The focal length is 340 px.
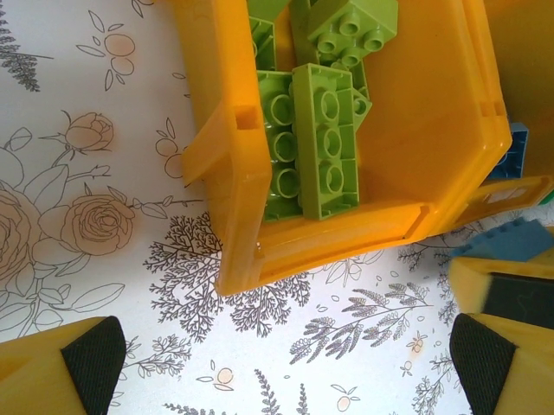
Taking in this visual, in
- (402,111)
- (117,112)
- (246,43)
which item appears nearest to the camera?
(246,43)

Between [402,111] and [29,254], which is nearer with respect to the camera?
[29,254]

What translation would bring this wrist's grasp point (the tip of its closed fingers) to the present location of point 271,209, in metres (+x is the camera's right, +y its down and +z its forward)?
(-0.006, -0.034, 0.055)

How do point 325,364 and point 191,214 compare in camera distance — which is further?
point 325,364

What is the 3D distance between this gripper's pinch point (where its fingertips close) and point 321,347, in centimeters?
10.2

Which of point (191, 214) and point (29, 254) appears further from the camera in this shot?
point (191, 214)

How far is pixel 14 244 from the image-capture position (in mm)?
129

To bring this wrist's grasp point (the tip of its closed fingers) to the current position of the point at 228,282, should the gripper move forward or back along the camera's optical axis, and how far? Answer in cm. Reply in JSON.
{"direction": "forward", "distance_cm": 3.3}

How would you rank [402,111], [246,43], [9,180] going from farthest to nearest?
[402,111] → [9,180] → [246,43]

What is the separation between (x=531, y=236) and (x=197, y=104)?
19.8 cm

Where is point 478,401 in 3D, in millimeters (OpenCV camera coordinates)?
(49, 48, 82)

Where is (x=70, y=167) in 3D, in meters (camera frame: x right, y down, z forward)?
(-0.088, -0.017, 0.140)

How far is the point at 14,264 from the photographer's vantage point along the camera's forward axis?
128 mm

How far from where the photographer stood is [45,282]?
13.2 cm

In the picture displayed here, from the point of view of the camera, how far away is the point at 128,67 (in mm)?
155

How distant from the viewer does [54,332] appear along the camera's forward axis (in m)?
0.08

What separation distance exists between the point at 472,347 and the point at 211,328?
0.369 feet

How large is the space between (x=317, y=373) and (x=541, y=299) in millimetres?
114

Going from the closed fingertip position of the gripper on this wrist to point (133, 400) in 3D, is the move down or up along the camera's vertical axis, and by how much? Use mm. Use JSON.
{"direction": "down", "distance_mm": 47}

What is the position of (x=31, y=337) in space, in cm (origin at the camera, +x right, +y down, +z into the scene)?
(-5.8, 3.0, 7.8)

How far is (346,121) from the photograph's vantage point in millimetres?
158

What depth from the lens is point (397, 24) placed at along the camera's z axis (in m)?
0.17

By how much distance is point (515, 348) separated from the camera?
0.07 metres

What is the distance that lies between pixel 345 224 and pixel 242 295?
2.48 inches

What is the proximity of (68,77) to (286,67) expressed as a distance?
0.353ft

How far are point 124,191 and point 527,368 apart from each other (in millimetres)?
149

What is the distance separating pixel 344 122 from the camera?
0.16 metres
